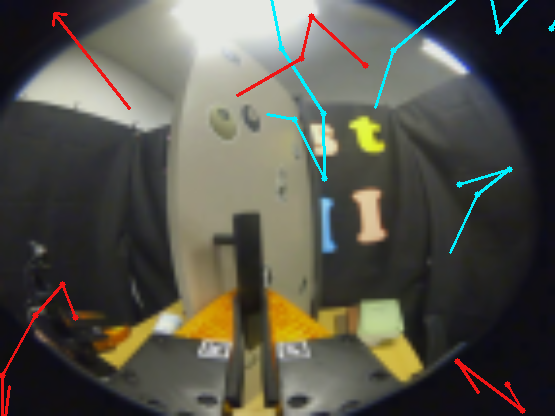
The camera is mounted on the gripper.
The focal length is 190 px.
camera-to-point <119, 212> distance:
88.2 centimetres
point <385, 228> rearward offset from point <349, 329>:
30.8 centimetres
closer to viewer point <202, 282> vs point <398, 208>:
Point <202, 282>
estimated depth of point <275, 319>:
9.1 centimetres
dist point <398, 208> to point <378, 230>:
17.2 centimetres
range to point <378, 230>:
80.6 centimetres
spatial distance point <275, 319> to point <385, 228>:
89.3 centimetres
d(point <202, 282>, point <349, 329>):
65.7 centimetres
